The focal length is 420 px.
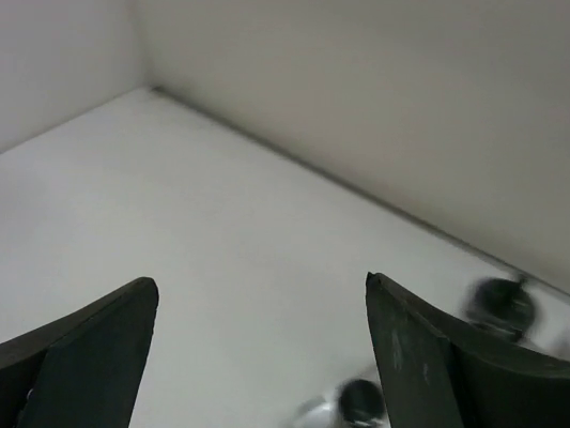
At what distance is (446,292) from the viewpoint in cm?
52.4

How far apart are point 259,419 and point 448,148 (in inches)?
15.45

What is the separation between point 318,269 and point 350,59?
0.914 ft

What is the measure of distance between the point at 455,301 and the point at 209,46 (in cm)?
56.0

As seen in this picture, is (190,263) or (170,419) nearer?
(170,419)

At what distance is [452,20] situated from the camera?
1.510 feet

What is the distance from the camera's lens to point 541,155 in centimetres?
47.3

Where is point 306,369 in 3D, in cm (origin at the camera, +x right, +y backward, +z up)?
(2.3, -44.6, -16.6)

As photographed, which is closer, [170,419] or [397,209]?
[170,419]

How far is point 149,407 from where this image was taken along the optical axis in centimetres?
41.2

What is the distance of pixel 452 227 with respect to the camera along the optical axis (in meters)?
0.602

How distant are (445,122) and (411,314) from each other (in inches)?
18.71

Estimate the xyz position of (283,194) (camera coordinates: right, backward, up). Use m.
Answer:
(-0.002, -0.638, 0.029)

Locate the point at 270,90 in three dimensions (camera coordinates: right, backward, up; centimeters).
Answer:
(-2.4, -69.2, 19.9)

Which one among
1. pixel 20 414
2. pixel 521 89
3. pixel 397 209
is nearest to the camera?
pixel 20 414

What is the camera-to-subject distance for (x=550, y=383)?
4.9 centimetres

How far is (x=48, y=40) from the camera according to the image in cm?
67.8

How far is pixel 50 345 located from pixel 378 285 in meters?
0.092

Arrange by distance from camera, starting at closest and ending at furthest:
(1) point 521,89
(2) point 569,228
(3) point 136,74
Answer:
(1) point 521,89 → (2) point 569,228 → (3) point 136,74

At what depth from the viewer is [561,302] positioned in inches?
20.64

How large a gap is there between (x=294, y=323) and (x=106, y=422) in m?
0.394

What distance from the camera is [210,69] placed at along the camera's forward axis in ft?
2.497
